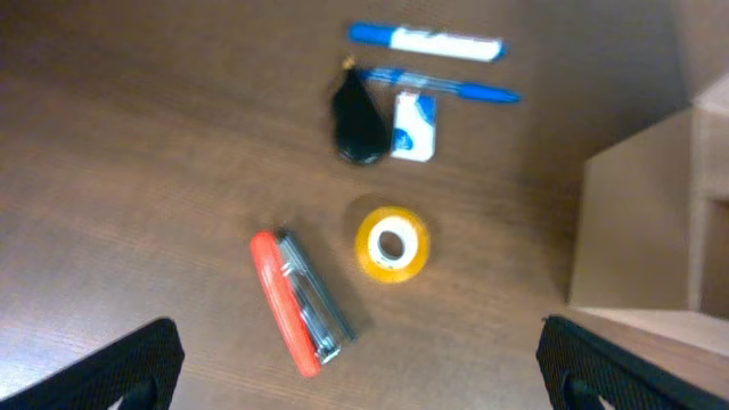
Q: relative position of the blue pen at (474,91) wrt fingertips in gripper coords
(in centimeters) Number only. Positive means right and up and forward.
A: (9.5, 2.0, 26.1)
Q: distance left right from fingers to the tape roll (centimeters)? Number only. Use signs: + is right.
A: 2.2
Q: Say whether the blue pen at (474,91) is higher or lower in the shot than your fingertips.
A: higher
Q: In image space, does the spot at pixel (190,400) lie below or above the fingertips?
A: below
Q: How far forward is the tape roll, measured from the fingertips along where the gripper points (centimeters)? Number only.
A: 17.5
